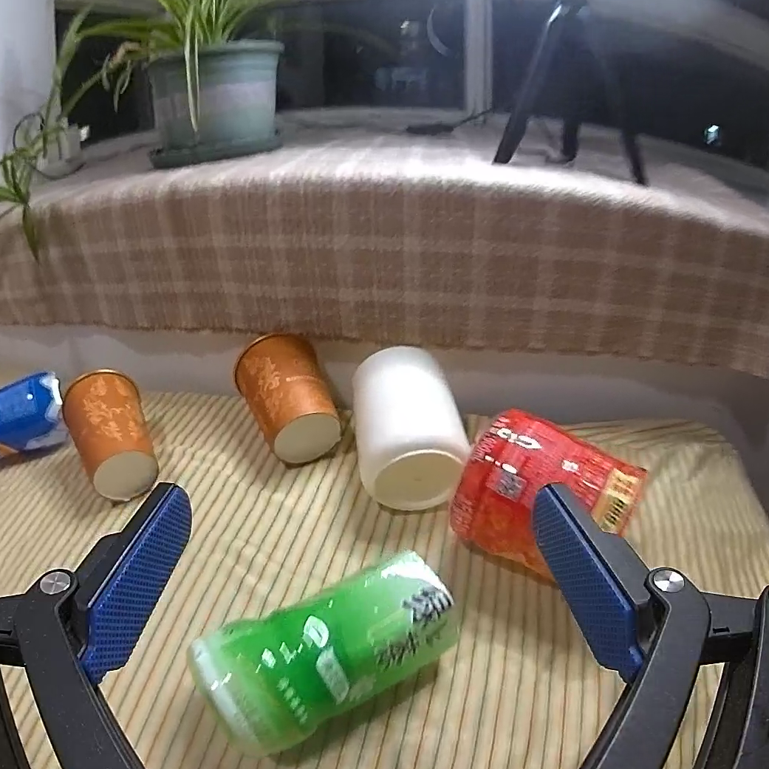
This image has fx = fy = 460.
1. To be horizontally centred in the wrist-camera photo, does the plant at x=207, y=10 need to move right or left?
Right
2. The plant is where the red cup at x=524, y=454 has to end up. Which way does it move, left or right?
Left
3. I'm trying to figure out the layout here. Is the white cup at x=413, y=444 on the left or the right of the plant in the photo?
Right
